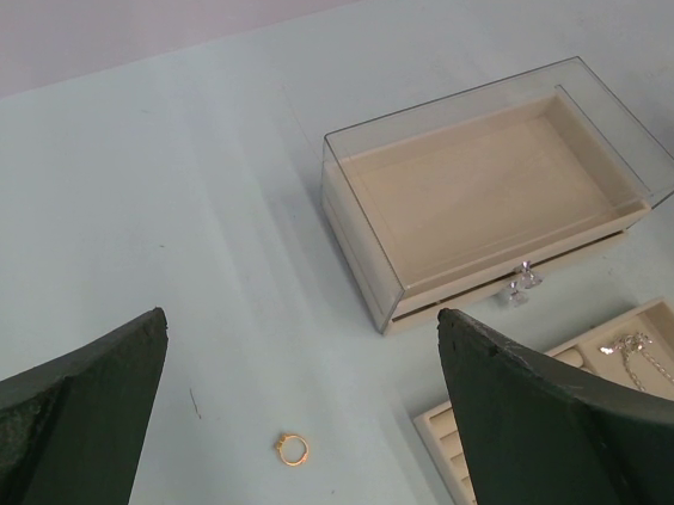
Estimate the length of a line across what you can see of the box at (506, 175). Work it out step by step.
True size ~ 25.0 cm
Endpoints: (340, 242), (639, 123)
Size in pixels = sqrt((639 - 340)**2 + (242 - 123)**2) = 322 px
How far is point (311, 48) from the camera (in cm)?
53.0
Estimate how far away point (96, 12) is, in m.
0.454
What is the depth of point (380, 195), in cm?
39.6
